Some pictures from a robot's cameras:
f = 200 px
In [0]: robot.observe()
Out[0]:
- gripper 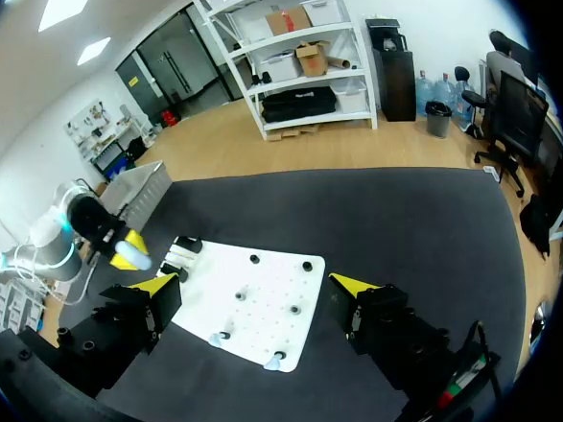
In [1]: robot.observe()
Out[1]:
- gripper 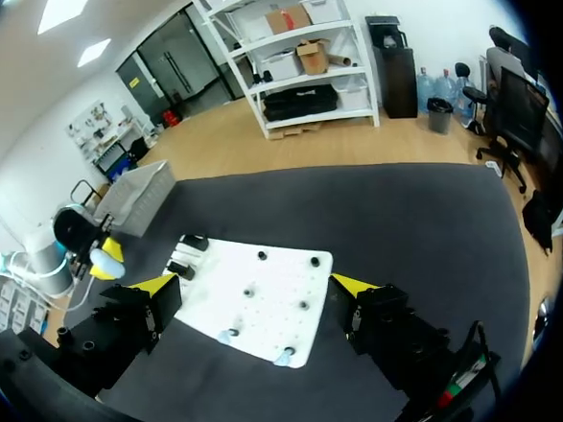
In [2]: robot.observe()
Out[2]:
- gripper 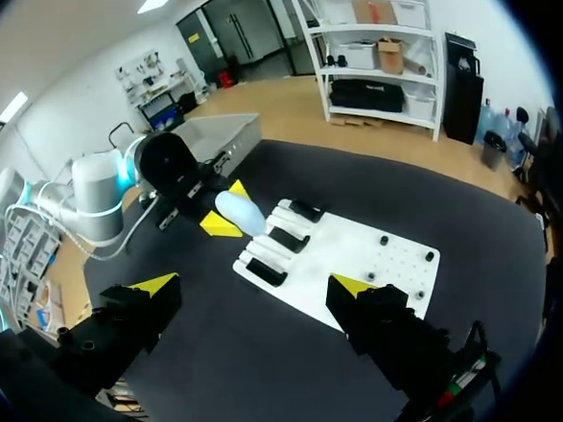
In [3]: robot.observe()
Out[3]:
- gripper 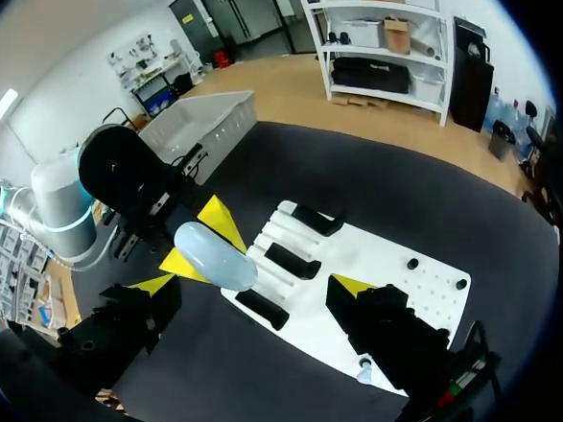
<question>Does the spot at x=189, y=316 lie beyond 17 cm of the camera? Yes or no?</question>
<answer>Yes</answer>
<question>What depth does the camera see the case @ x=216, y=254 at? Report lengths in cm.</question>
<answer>10.4 cm</answer>
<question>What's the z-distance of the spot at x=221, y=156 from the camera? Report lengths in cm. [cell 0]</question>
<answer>212.4 cm</answer>
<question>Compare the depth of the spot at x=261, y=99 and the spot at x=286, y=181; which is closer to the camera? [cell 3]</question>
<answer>The spot at x=286, y=181</answer>
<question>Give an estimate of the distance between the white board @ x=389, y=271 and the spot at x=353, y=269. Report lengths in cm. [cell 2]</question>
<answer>5.5 cm</answer>
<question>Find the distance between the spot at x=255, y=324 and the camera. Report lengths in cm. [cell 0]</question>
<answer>23.4 cm</answer>
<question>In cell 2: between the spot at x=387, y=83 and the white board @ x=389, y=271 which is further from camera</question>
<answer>The spot at x=387, y=83</answer>
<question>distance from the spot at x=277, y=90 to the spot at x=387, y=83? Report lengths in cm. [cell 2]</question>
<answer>192.0 cm</answer>
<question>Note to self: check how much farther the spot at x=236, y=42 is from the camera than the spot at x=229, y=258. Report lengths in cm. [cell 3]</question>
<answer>285.4 cm</answer>
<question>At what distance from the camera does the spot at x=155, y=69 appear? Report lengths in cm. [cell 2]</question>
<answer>286.7 cm</answer>
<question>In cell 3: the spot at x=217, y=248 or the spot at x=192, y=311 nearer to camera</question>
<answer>The spot at x=217, y=248</answer>
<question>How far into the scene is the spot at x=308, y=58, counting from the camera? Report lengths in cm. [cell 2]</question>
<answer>286.8 cm</answer>
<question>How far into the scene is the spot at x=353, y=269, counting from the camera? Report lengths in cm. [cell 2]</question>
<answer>26.7 cm</answer>
